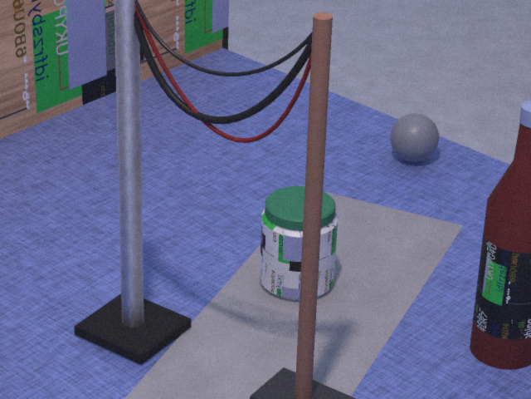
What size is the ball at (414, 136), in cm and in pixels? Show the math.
Real size: about 6.5 cm
Endpoints: (414, 113), (414, 161)
Apparent size = 161 - 113 = 48 px
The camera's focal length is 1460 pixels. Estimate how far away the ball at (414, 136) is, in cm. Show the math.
Depth = focal length * real size / apparent size = 1460 * 6.5 / 48 = 197.7 cm
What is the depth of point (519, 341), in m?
1.59
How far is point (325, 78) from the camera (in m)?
1.34
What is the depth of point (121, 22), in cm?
144.6
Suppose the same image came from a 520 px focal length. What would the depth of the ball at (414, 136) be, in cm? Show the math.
Depth = focal length * real size / apparent size = 520 * 6.5 / 48 = 70.4 cm
